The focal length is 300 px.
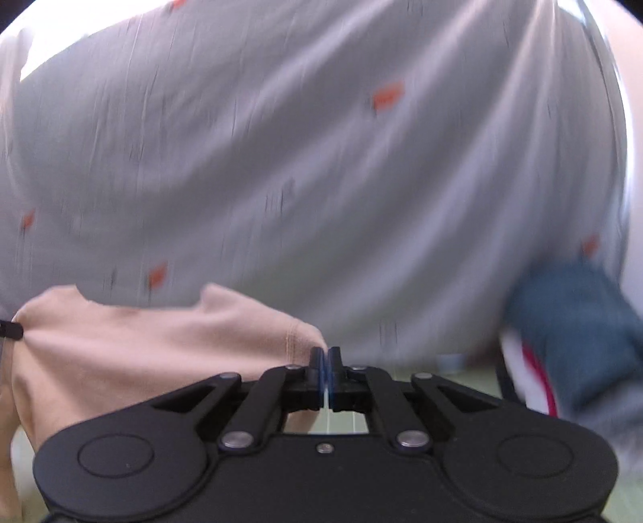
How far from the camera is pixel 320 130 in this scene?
15.75 inches

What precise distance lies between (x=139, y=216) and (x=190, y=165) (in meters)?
0.143

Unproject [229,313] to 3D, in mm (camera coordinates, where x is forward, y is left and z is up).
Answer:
(150, 51, -18)

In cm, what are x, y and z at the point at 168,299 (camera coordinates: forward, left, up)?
(49.3, 29.4, -4.0)

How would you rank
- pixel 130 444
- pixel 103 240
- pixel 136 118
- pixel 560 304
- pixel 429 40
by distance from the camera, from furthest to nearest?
pixel 103 240, pixel 136 118, pixel 429 40, pixel 560 304, pixel 130 444

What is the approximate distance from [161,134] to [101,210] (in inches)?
7.97

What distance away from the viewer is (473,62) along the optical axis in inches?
13.18

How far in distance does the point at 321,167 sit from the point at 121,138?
376 millimetres

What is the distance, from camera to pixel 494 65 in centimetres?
32.9

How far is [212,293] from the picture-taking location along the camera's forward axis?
0.160 metres

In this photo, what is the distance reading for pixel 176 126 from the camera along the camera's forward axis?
1.312 feet

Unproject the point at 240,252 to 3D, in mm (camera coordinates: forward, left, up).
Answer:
(462, 141, 42)

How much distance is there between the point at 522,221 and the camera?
0.376m

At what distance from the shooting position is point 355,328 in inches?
19.09

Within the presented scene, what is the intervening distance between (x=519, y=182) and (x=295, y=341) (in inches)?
15.99

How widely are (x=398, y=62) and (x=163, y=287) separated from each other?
547 millimetres

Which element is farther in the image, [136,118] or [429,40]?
[136,118]

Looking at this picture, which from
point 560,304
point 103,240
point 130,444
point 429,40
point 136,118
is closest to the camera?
point 130,444

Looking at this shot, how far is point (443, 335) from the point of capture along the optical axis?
0.444 m

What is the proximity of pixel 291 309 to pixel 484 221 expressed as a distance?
0.337 meters

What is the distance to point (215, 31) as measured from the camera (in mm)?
350

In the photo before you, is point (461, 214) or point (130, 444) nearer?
point (130, 444)

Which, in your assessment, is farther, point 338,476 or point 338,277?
point 338,277
